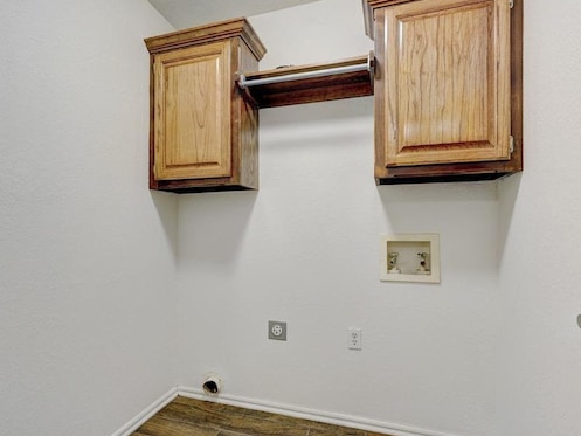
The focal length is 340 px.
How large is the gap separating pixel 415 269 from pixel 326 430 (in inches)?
37.5

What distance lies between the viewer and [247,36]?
179 cm

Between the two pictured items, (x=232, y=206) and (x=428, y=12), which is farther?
(x=232, y=206)

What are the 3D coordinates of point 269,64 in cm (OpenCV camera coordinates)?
(-13, -90, 201)

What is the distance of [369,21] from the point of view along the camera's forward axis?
5.38 feet

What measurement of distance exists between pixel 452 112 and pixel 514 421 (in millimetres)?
1277

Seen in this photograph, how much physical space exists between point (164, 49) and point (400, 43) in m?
1.21

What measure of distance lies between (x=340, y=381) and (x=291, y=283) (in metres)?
0.58

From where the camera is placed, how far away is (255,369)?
1.95 meters

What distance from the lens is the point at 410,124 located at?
1.48 metres

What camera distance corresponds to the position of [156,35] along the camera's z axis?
73.9 inches

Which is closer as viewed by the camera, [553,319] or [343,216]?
[553,319]

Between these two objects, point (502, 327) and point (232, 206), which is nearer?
point (502, 327)

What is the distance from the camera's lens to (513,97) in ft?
4.59

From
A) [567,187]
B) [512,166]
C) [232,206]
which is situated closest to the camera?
[567,187]

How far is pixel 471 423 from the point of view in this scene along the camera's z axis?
5.46 ft

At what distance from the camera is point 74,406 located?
4.38ft

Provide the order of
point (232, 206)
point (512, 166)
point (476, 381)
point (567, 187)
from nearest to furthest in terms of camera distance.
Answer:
point (567, 187) → point (512, 166) → point (476, 381) → point (232, 206)

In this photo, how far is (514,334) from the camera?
1.46 m

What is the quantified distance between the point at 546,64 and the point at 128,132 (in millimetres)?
1741

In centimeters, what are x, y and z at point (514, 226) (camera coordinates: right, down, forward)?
(90, 4, 146)

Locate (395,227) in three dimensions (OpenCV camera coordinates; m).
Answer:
(0.53, 0.05, 1.78)

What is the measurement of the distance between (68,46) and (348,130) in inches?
53.2
